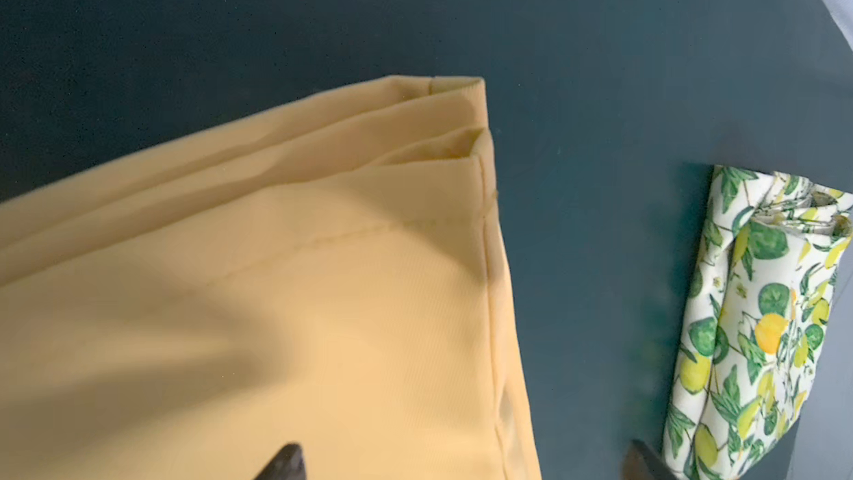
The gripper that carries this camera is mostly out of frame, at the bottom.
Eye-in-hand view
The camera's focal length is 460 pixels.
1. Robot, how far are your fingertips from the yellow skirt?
7.6 cm.
